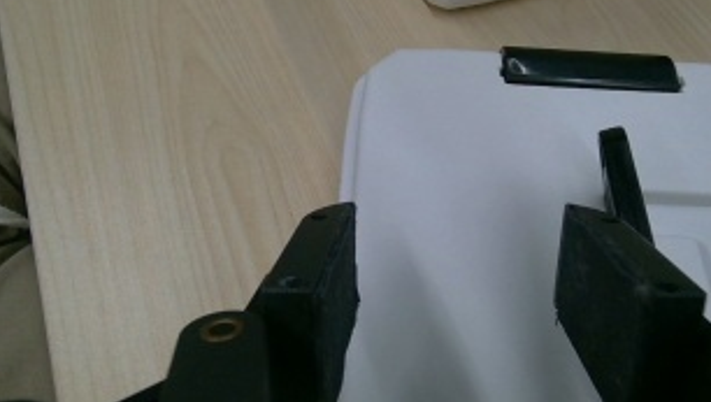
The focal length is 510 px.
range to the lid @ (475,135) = 173 millimetres
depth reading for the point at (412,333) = 144 millimetres
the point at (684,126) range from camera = 172 millimetres
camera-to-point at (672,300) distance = 64 millimetres
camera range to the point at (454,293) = 148 millimetres
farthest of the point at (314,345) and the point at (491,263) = the point at (491,263)
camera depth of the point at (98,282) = 182 millimetres
